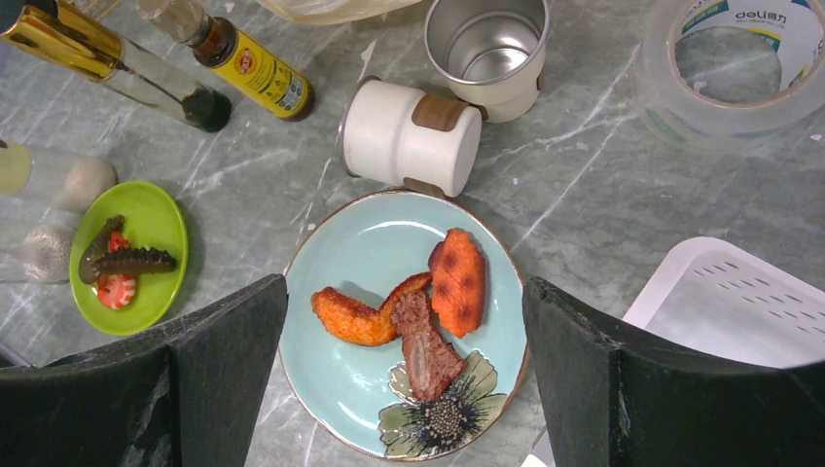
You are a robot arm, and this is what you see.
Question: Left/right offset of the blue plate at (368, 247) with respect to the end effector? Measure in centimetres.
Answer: 4 cm to the left

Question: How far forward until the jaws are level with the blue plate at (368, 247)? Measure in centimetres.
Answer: Approximately 13 cm

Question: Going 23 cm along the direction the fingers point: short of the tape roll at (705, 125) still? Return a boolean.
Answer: False

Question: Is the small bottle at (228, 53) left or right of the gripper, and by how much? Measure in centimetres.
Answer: 13 cm to the left

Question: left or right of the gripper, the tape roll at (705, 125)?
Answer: Right

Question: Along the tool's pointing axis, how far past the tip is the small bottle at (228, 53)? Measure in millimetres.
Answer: Approximately 202 mm

